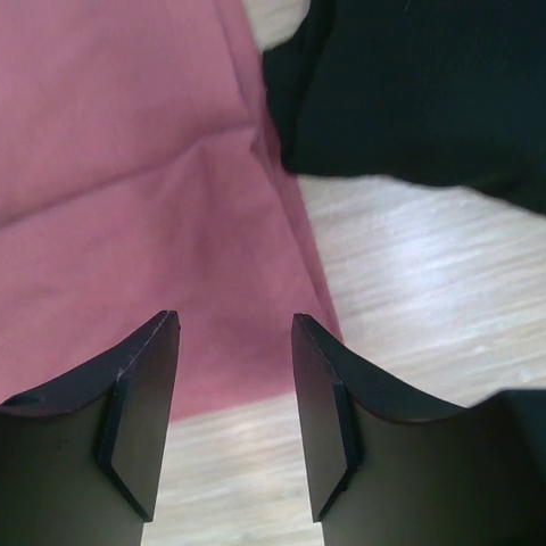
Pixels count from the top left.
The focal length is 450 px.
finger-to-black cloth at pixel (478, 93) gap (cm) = 11.0
